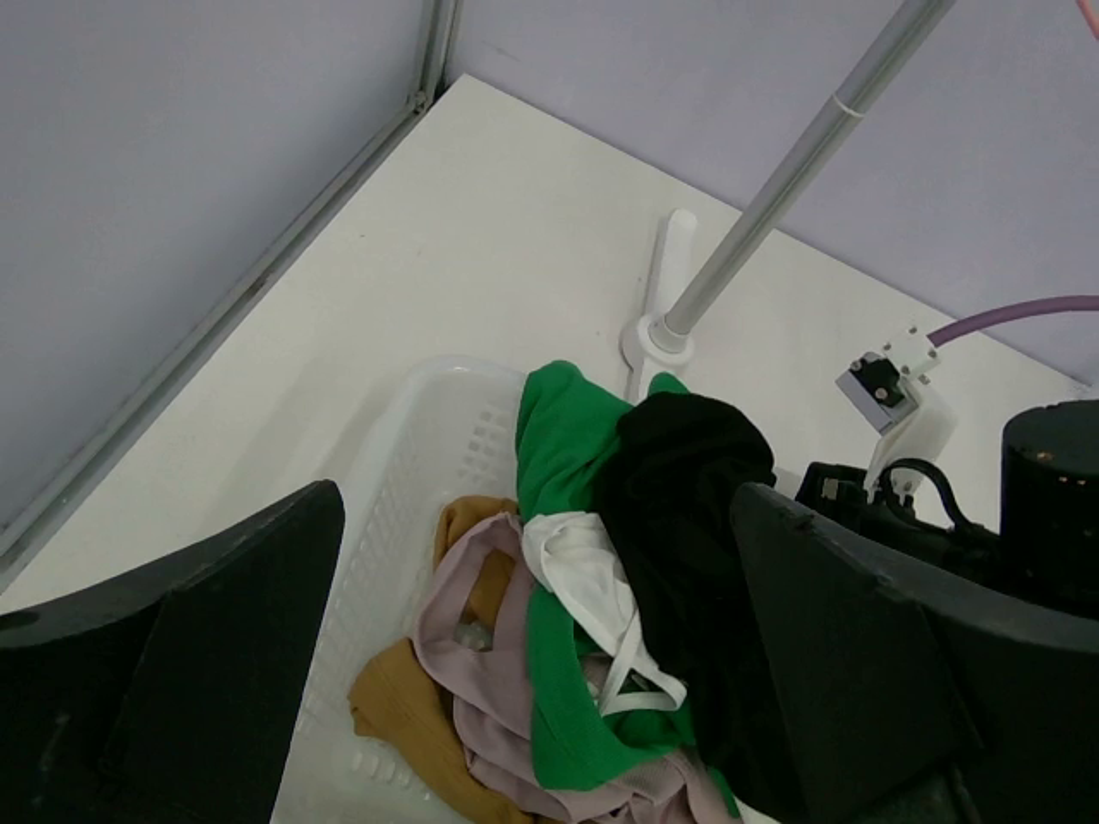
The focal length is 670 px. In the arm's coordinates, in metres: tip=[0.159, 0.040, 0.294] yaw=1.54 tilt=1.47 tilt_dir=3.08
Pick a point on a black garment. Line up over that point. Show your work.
Black garment: at (692, 447)
Spot straight below the gripper: (403, 716)
Offset right in the picture ~ 0.121 m
Offset up in the picture ~ 0.120 m
Picture right, in the arm's axes = (cos(yaw), sin(yaw)) = (cos(1.54), sin(1.54)) = (0.031, 1.000)
Picture up, in the arm's axes = (-sin(yaw), cos(yaw)) = (-1.000, 0.031)
Move = offset right * picture right + offset up * picture up = 0.121 * (0.031, 1.000) + 0.120 * (-1.000, 0.031) = (-0.116, 0.125) m
New position = tip + move = (0.159, 0.040) + (-0.116, 0.125) = (0.043, 0.165) m
Distance to move = sqrt((-0.116)**2 + 0.125**2) = 0.171 m
Lined up already (within 0.02 m)? 0.171 >= 0.02, so no
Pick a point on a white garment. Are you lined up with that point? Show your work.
White garment: at (570, 557)
Spot straight below the gripper: (403, 716)
Offset right in the picture ~ 0.065 m
Offset up in the picture ~ 0.064 m
Picture right, in the arm's axes = (cos(yaw), sin(yaw)) = (cos(1.54), sin(1.54)) = (0.031, 1.000)
Picture up, in the arm's axes = (-sin(yaw), cos(yaw)) = (-1.000, 0.031)
Move = offset right * picture right + offset up * picture up = 0.065 * (0.031, 1.000) + 0.064 * (-1.000, 0.031) = (-0.062, 0.067) m
New position = tip + move = (0.159, 0.040) + (-0.062, 0.067) = (0.097, 0.107) m
Distance to move = sqrt((-0.062)**2 + 0.067**2) = 0.091 m
Lined up (within 0.02 m)? 0.091 >= 0.02, so no
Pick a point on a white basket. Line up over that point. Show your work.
White basket: at (440, 445)
Spot straight below the gripper: (403, 716)
Offset right in the picture ~ 0.000 m
Offset up in the picture ~ 0.152 m
Picture right, in the arm's axes = (cos(yaw), sin(yaw)) = (cos(1.54), sin(1.54)) = (0.031, 1.000)
Picture up, in the arm's axes = (-sin(yaw), cos(yaw)) = (-1.000, 0.031)
Move = offset right * picture right + offset up * picture up = 0.000 * (0.031, 1.000) + 0.152 * (-1.000, 0.031) = (-0.152, 0.005) m
New position = tip + move = (0.159, 0.040) + (-0.152, 0.005) = (0.007, 0.045) m
Distance to move = sqrt((-0.152)**2 + 0.005**2) = 0.152 m
Lined up already (within 0.02 m)? 0.152 >= 0.02, so no
